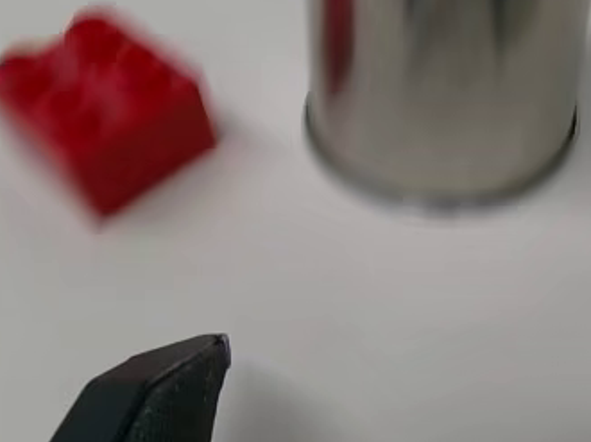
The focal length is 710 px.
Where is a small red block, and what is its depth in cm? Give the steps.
Position in the image: (101, 108)
Edges: (49, 43), (171, 172)
Apparent size = sqrt((171 - 49)^2 + (172 - 43)^2) = 178 px
Real size: about 3.7 cm
Distance from the camera = focal length * real size / apparent size = 710 * 3.7 / 178 = 14.8 cm
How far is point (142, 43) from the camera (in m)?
0.154
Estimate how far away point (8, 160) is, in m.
0.167
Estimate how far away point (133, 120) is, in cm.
14.4
